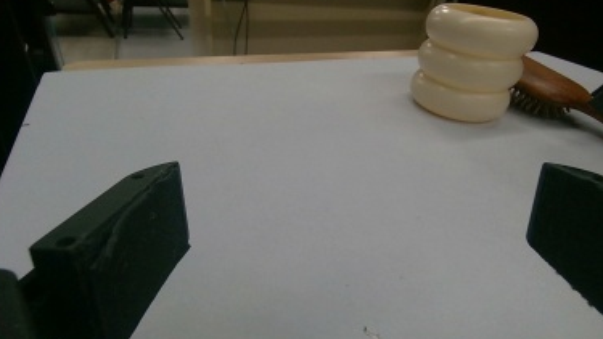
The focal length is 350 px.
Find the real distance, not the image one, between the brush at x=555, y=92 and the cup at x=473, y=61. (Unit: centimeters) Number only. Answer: 11.6
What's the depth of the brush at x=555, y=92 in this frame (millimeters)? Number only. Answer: 365
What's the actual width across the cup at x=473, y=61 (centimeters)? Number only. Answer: 10.0
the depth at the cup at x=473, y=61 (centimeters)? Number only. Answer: 32.2
